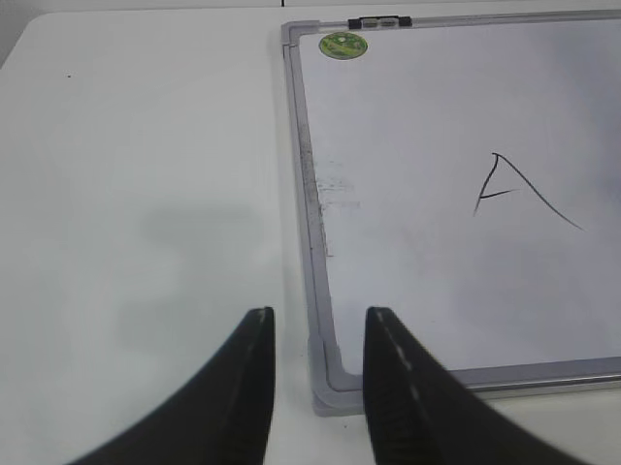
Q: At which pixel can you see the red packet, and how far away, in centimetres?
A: Can't see any red packet
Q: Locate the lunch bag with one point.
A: Not in frame
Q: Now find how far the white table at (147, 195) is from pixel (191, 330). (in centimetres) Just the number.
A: 13.8
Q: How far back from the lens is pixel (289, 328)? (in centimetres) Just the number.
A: 33.6
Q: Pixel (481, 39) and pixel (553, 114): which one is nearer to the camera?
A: pixel (553, 114)
